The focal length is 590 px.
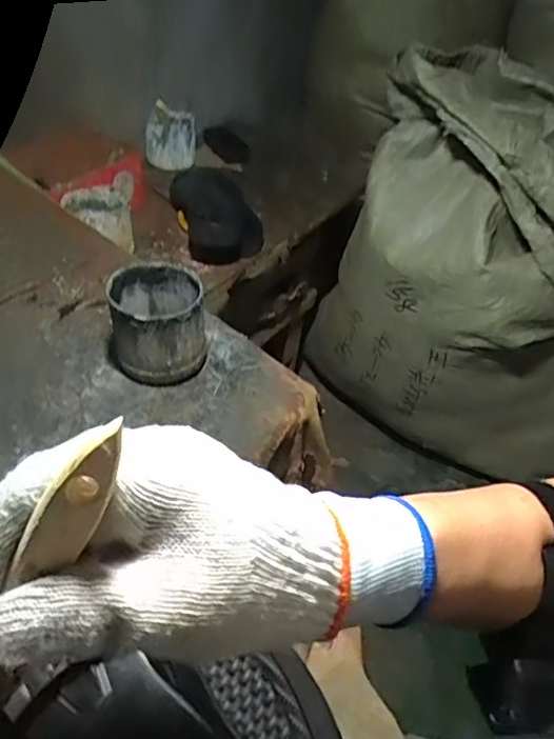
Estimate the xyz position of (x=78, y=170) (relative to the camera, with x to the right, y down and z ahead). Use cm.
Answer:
(-33.0, -33.2, 98.6)

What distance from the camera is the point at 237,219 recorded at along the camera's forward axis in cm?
82.1

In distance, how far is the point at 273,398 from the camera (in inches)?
22.85

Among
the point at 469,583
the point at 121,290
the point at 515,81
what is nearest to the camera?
the point at 469,583

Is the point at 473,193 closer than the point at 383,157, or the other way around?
the point at 473,193

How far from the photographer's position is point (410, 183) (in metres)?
1.01

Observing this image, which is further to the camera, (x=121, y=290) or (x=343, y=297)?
(x=343, y=297)

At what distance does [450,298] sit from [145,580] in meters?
0.84

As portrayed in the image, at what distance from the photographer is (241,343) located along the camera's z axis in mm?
644

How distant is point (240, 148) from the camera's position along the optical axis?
3.708 feet

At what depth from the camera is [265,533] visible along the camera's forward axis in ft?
0.68

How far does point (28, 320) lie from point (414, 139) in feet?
2.31

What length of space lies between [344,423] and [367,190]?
1.716ft

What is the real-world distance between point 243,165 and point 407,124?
0.995 feet

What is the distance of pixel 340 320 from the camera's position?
1175 mm

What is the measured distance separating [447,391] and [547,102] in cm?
53.3

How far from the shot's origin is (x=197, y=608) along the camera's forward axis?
0.19m

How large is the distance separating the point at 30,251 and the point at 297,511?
0.63 meters

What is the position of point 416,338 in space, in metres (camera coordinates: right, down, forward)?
(0.241, -0.054, 1.023)

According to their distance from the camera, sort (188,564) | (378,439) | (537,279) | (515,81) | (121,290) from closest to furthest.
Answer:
1. (188,564)
2. (121,290)
3. (537,279)
4. (515,81)
5. (378,439)

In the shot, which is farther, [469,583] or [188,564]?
[469,583]

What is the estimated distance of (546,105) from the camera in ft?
3.40

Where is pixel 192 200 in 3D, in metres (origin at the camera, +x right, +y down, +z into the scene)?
(-0.131, -0.262, 0.918)
